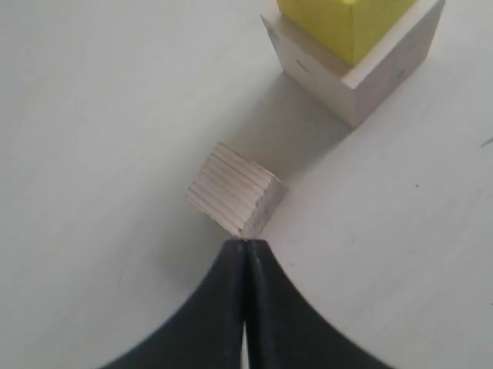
If a tool sweeps the small pale wood cube at (233, 190) rightward in the camera image, does the small pale wood cube at (233, 190) get closer to the yellow cube at (350, 27)? -> yes
If a tracker's offset is estimated x minus true x (rightward positive), and it put the estimate on the small pale wood cube at (233, 190) when the truth was the yellow cube at (350, 27), is the offset negative or positive? -> negative
